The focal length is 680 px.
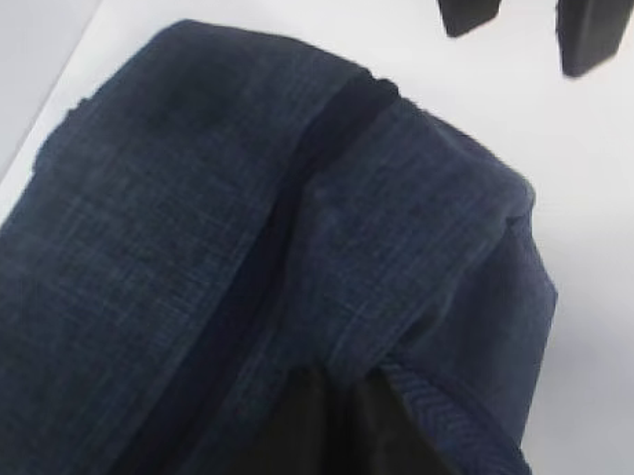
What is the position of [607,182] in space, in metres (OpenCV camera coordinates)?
(0.116, -0.022, 0.271)

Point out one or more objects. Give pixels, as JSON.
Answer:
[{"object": "bag", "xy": [188, 245]}]

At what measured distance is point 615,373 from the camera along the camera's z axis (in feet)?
0.80

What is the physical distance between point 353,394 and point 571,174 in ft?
0.68

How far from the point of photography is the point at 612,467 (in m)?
0.23

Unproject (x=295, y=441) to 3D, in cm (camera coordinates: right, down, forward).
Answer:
(-0.3, 2.7, 8.9)

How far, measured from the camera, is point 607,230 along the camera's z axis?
26.3 cm

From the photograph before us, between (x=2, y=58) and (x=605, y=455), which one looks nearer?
(x=605, y=455)

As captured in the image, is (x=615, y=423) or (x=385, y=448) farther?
(x=615, y=423)

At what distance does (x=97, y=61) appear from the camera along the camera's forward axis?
436 mm

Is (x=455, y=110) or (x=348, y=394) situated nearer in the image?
(x=348, y=394)

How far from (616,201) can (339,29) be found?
171 mm

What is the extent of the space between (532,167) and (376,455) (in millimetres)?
222

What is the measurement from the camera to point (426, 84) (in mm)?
323

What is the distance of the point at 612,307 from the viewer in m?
0.25

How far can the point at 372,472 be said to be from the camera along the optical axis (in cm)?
8.3

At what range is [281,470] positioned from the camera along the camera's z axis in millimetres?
83

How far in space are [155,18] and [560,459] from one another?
34.4cm
